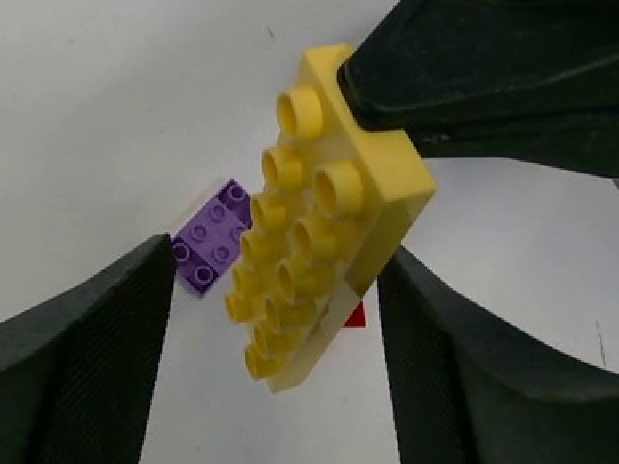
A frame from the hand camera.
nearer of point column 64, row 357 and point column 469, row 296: point column 64, row 357
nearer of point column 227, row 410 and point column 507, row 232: point column 227, row 410
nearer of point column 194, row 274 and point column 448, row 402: point column 448, row 402
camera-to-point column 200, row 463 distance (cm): 31
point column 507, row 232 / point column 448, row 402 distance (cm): 40
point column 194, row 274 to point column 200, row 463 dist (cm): 9
